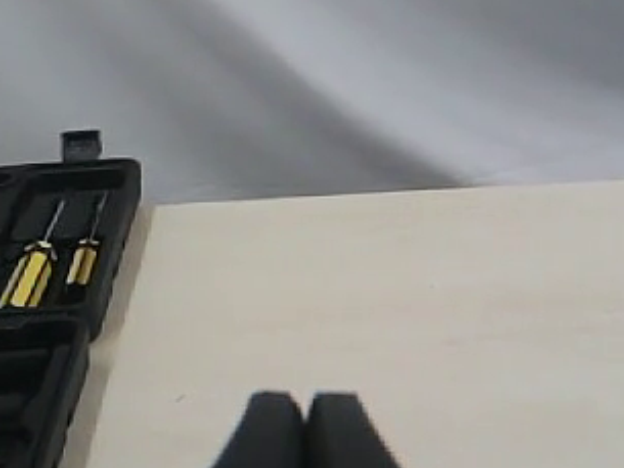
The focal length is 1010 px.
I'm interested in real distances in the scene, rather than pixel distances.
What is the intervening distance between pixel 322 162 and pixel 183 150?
0.121 m

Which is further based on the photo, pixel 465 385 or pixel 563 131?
pixel 563 131

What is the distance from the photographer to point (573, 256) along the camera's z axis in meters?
0.605

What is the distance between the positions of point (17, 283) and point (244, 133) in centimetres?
31.3

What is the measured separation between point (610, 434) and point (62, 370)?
0.257 metres

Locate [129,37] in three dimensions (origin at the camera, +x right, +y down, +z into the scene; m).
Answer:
(-0.150, -0.162, 0.824)

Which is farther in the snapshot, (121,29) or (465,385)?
(121,29)

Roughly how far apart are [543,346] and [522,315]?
0.031 m

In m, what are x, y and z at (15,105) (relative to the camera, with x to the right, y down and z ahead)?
(-0.258, -0.112, 0.867)

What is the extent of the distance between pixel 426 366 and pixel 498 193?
21.3 cm

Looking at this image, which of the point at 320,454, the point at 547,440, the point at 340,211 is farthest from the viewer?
the point at 340,211

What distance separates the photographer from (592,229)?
0.633 meters

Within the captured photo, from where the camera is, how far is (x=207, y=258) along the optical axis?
2.089ft

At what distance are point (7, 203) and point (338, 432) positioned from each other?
614 millimetres

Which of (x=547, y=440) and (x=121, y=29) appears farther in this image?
(x=121, y=29)

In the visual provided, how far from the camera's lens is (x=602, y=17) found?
77.6 cm

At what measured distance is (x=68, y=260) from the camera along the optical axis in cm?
61.7

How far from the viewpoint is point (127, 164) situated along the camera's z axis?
72.7cm

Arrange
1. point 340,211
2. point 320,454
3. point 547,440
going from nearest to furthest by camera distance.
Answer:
point 320,454
point 547,440
point 340,211

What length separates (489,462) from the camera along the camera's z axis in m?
0.445

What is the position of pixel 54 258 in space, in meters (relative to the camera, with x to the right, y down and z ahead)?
(-0.159, 0.015, 0.617)

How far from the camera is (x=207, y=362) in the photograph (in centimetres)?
52.9

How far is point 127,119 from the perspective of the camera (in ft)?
2.824
